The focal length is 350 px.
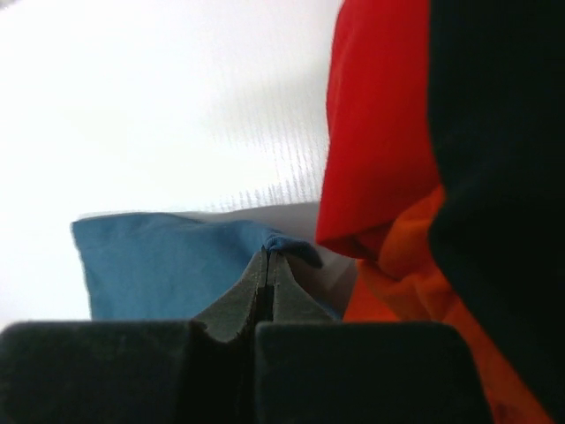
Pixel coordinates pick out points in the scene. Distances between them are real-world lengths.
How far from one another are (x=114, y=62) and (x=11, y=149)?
10.8 centimetres

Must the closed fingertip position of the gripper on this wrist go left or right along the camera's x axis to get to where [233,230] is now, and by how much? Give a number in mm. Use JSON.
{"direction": "left", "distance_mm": 23}

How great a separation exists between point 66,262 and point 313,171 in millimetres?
193

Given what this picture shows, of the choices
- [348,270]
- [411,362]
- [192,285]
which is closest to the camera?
[411,362]

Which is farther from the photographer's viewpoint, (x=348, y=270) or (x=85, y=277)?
(x=85, y=277)

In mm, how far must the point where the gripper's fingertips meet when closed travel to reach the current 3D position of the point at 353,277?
54

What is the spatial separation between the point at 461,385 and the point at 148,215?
211 millimetres

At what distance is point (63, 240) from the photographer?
0.800 feet

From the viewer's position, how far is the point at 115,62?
0.659ft

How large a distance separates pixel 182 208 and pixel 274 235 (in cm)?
6.8

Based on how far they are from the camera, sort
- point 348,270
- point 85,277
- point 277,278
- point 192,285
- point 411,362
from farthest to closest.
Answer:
point 85,277 → point 192,285 → point 348,270 → point 277,278 → point 411,362

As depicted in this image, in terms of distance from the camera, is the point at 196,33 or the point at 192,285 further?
the point at 192,285

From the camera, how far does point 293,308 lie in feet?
0.284

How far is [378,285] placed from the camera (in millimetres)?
113

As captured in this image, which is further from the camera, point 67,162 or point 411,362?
point 67,162

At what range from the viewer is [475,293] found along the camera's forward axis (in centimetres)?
8.0

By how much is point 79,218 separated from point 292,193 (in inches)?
6.03

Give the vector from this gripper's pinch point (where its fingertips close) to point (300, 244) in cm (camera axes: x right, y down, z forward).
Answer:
(1.4, -0.4, 2.6)

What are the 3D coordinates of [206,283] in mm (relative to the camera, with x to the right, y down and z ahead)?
(-46, 41, 202)

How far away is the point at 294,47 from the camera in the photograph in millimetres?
171

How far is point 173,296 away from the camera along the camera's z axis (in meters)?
0.214

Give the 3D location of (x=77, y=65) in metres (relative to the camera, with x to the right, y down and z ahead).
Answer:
(-0.127, -0.090, 0.209)

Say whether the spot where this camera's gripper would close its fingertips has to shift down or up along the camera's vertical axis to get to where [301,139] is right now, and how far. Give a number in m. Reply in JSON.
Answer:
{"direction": "up", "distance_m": 0.058}

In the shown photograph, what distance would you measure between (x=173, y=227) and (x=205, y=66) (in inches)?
3.68

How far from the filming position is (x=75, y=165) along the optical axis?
0.226m

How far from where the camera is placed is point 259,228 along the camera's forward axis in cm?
18.9

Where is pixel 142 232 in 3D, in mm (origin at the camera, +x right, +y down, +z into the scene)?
(-89, 12, 217)
